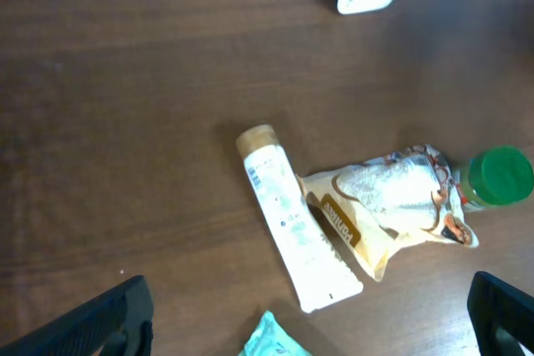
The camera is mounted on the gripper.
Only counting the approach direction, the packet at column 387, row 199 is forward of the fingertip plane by 265 mm.
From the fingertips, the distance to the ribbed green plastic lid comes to 333 mm.
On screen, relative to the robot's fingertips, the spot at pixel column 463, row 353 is lower.
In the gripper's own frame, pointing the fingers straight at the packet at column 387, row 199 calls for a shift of 90 mm to the right and 119 mm down.
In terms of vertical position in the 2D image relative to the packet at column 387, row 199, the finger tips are further down.
